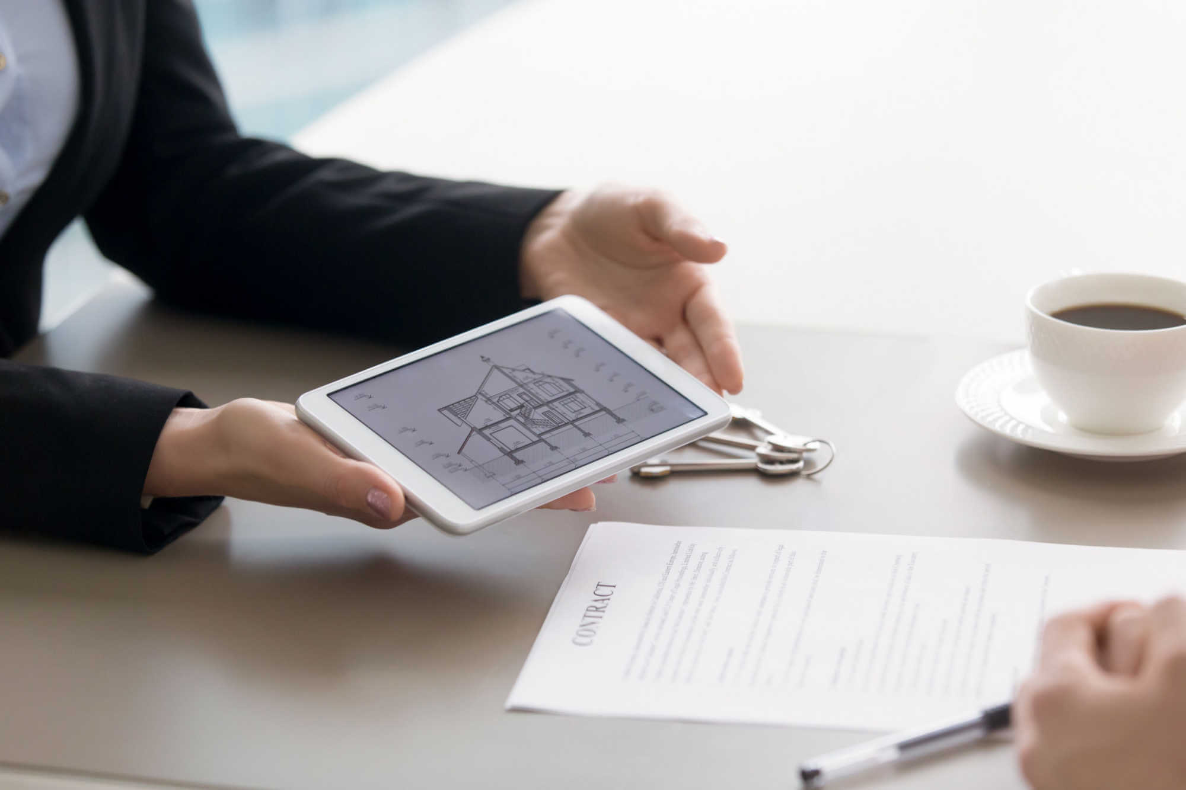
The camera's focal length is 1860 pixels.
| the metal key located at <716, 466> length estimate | 9.9 centimetres |
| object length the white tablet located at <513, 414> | 21.6 centimetres |
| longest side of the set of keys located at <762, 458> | 11.8 centimetres |
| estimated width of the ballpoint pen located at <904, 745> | 1.3 centimetres |
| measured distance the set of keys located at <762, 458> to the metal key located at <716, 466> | 2.7 centimetres |
